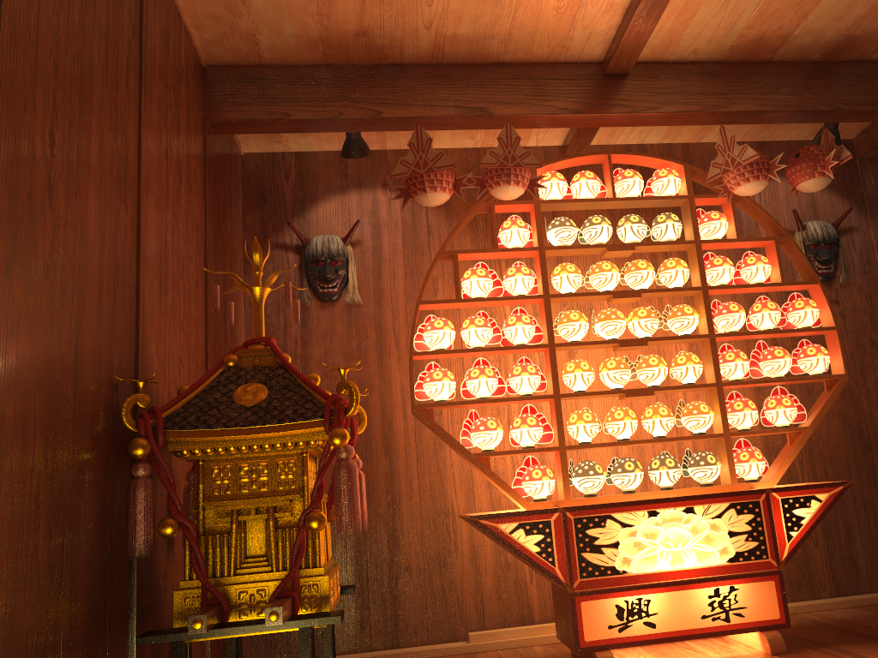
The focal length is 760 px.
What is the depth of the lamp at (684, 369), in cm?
337.5
